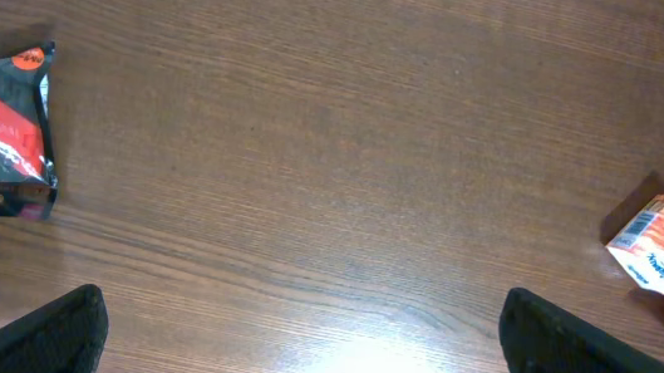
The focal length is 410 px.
how far to the packet at (658,248) from the fingertips Answer: Estimated at 41.6 cm.
